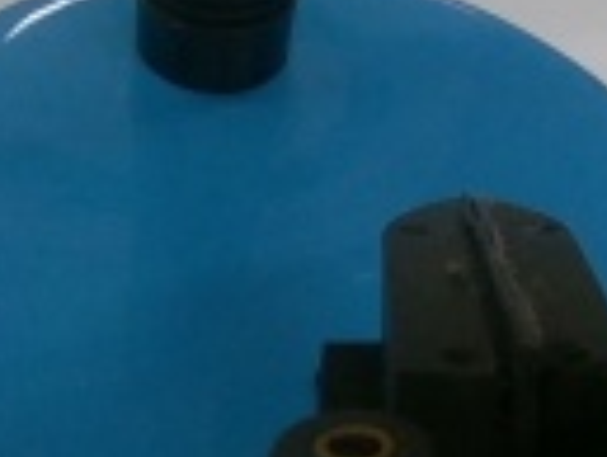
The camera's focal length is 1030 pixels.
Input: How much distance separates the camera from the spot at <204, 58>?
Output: It's roughly 15.7 centimeters from the lens.
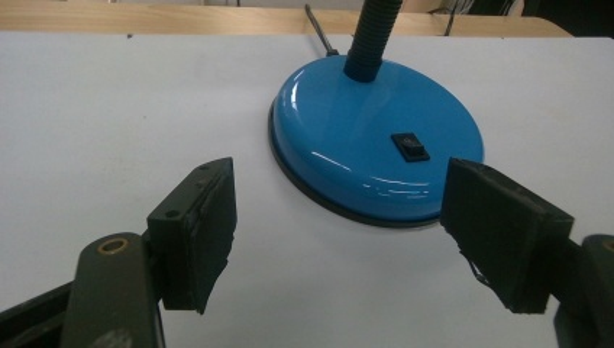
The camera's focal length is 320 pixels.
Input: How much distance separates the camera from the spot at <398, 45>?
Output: It's roughly 31.6 centimeters from the lens.
